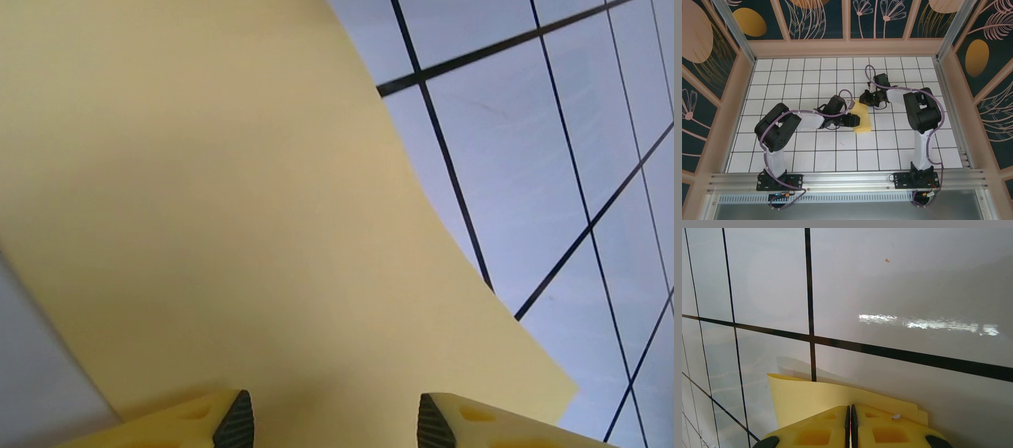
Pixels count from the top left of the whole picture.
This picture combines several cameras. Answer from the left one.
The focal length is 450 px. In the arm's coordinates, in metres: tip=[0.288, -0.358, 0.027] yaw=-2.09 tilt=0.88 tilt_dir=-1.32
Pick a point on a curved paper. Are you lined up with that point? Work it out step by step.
Curved paper: at (252, 203)
Where the gripper would land if lowered vertically: (285, 398)
Error right in the picture ≈ -0.010 m
Error up in the picture ≈ 0.046 m
Picture right, in the arm's axes = (cos(yaw), sin(yaw)) = (cos(-2.09), sin(-2.09)) = (-0.496, -0.868)
Picture up, in the arm's axes = (-sin(yaw), cos(yaw)) = (0.868, -0.496)
Move = error right × picture right + error up × picture up = -0.010 × (-0.496, -0.868) + 0.046 × (0.868, -0.496) = (0.045, -0.014) m
Target = tip + move = (0.288, -0.358) + (0.045, -0.014) = (0.333, -0.372) m
Length of the move = √(0.045² + (-0.014)²) = 0.047 m
Lined up (within 0.02 m)? 0.047 ≥ 0.02, so no
